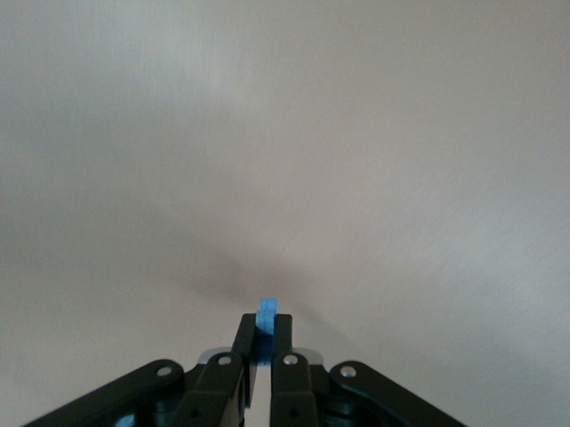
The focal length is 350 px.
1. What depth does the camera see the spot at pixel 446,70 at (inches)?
7.1 in
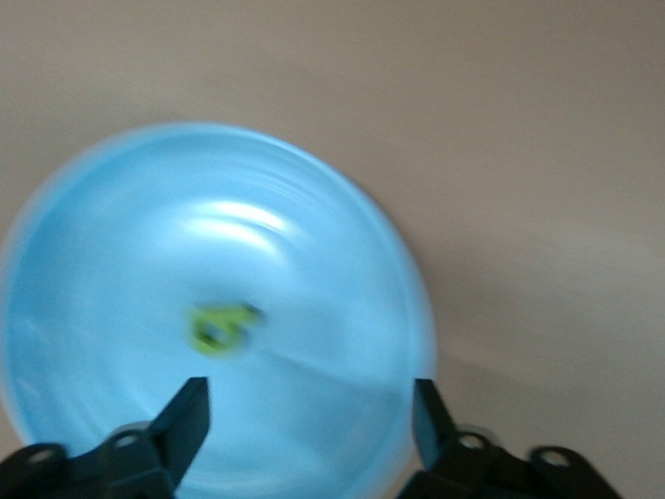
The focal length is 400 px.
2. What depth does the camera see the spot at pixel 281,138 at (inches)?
7.7 in
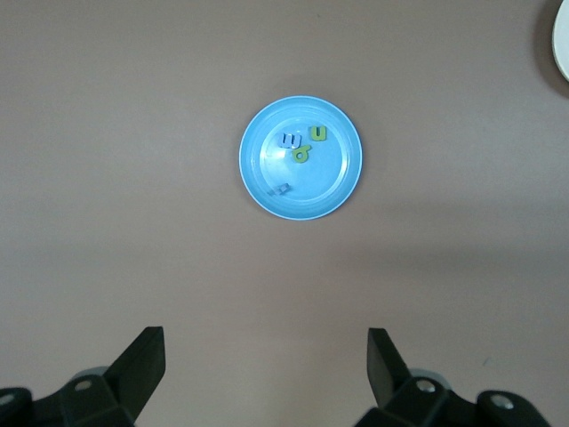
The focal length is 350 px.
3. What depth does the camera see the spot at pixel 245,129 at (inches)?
22.9 in
